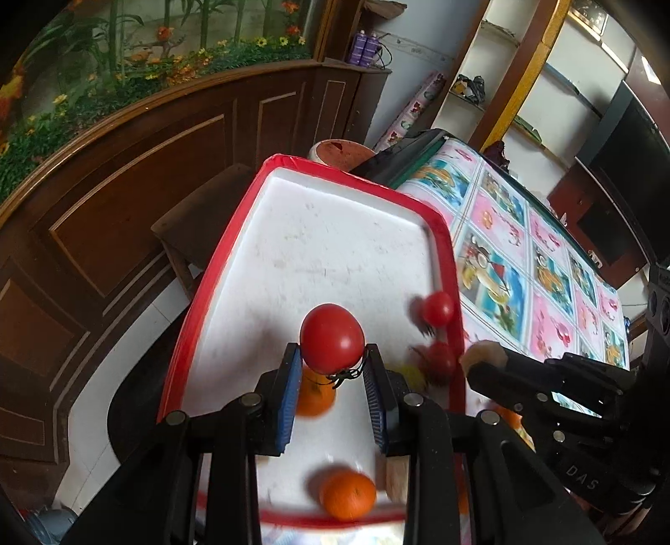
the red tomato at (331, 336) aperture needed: 28 mm
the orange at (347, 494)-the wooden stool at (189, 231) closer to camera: the orange
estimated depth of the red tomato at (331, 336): 106 mm
